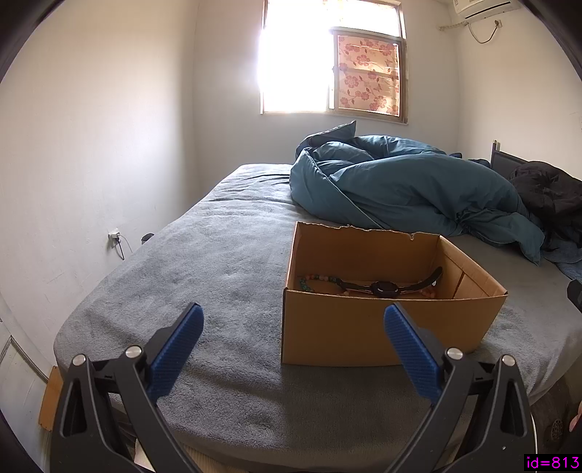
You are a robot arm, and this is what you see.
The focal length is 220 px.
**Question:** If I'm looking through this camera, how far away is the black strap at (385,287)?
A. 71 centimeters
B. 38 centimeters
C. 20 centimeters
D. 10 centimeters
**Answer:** B

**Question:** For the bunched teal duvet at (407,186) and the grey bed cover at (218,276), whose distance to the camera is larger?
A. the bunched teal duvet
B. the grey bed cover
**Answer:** A

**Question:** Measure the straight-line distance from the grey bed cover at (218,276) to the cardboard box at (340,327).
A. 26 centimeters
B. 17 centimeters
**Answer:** A

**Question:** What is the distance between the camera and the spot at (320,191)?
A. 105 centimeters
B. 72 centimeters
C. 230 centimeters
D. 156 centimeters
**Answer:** B

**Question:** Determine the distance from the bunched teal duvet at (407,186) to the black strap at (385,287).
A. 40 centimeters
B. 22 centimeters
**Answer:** A

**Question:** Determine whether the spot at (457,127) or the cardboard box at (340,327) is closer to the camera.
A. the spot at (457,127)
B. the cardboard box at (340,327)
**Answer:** B

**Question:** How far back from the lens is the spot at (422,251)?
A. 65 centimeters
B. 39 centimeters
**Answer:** B

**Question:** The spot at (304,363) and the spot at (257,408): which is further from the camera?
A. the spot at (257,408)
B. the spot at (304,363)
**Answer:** B

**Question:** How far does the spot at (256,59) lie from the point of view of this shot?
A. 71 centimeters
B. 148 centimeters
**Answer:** B

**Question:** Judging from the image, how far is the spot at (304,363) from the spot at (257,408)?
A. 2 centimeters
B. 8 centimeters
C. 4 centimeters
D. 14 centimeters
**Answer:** B

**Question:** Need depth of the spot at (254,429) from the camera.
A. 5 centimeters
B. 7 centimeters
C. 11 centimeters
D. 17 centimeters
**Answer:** D

